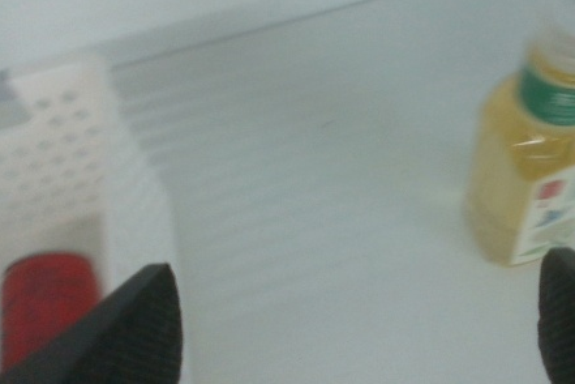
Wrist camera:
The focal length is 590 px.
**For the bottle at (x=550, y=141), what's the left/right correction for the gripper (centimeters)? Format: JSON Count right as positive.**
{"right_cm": 8.9}

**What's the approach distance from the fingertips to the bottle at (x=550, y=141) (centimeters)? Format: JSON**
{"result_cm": 15.2}

